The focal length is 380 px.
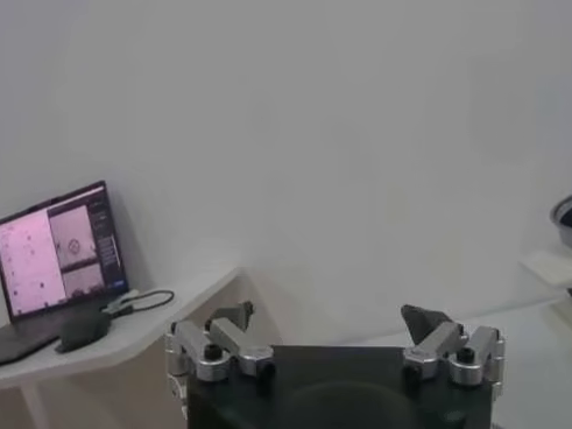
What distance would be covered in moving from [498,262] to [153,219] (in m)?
0.703

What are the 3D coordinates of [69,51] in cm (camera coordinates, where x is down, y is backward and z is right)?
(-36.1, -88.3, -48.0)

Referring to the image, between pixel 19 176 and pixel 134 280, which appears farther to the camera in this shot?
pixel 19 176

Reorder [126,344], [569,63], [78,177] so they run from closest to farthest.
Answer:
[126,344]
[569,63]
[78,177]

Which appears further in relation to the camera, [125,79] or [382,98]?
[125,79]

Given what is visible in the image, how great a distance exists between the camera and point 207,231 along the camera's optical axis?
32.48 inches

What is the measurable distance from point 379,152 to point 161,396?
2.471 ft

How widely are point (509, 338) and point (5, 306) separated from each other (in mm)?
1184

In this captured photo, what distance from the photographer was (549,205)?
0.608 metres

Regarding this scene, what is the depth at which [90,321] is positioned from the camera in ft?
1.907

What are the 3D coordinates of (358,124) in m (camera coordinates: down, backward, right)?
(-0.165, -0.695, 0.133)

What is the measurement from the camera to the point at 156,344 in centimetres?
90.1

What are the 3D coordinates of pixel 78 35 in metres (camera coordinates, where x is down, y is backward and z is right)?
(-0.392, -0.870, -0.453)

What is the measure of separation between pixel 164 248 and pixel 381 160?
0.506 m

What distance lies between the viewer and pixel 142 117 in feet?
2.765

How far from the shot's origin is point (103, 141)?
34.82 inches

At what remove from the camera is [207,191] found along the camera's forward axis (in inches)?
32.01

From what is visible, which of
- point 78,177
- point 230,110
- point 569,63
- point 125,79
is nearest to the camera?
point 569,63

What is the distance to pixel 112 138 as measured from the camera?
87.5 centimetres

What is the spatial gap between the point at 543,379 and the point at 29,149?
1122mm

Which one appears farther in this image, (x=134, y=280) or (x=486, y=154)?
(x=134, y=280)

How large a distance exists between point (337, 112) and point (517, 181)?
0.336m

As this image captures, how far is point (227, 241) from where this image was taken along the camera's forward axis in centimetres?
81.2
